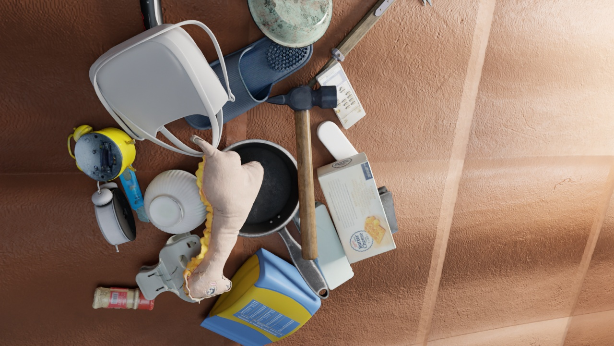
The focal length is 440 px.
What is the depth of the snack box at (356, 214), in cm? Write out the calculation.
Opposite edges: (339, 160), (372, 256)
Actual size ≈ 20.7 cm
Size in pixels = sqrt((372 - 339)^2 + (256 - 160)^2) = 102 px
Depth = focal length * actual size / size in pixels = 440 * 20.7 / 102 = 89.3 cm
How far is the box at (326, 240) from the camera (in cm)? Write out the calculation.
Opposite edges: (298, 211), (338, 286)
Actual size ≈ 17.9 cm
Size in pixels = sqrt((338 - 298)^2 + (286 - 211)^2) = 85 px
Depth = focal length * actual size / size in pixels = 440 * 17.9 / 85 = 92.7 cm
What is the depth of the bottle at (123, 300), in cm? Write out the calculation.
Opposite edges: (93, 299), (154, 300)
Actual size ≈ 11.7 cm
Size in pixels = sqrt((154 - 93)^2 + (300 - 299)^2) = 61 px
Depth = focal length * actual size / size in pixels = 440 * 11.7 / 61 = 84.4 cm
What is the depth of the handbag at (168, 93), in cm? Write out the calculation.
Opposite edges: (89, 79), (228, 79)
Actual size ≈ 22.2 cm
Size in pixels = 228 - 89 = 139 px
Depth = focal length * actual size / size in pixels = 440 * 22.2 / 139 = 70.3 cm
